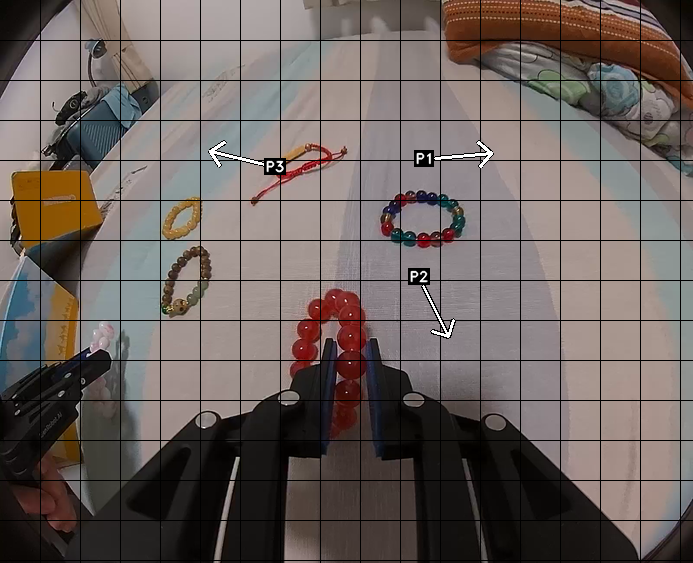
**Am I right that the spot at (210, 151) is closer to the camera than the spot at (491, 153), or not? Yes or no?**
no

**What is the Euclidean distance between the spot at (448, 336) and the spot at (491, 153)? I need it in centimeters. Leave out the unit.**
21.9

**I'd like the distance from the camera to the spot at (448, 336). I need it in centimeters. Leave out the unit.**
14.7

